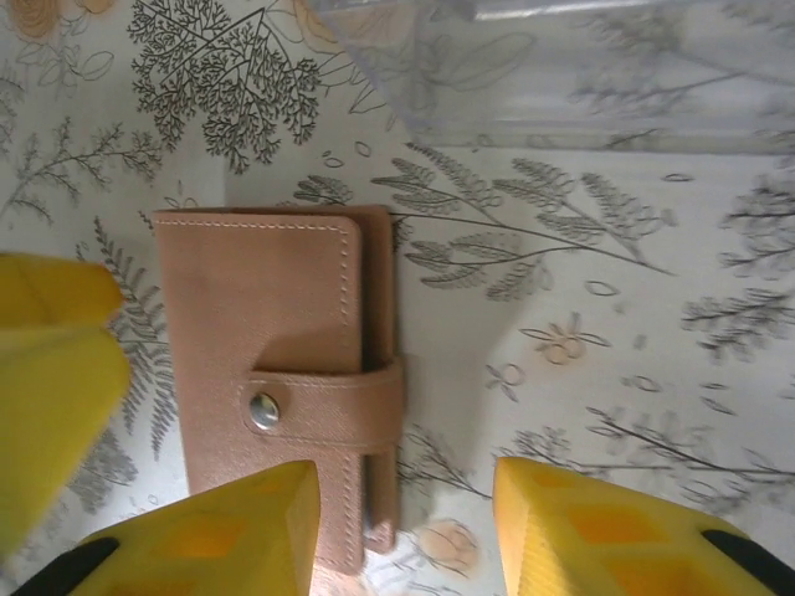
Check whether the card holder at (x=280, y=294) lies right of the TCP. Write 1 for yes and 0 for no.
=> 0
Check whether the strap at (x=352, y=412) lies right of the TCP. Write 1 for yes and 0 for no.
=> 0
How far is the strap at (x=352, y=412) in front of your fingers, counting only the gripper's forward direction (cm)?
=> About 3.1 centimetres.
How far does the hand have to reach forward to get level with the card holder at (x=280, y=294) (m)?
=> The card holder at (x=280, y=294) is 0.047 metres ahead.
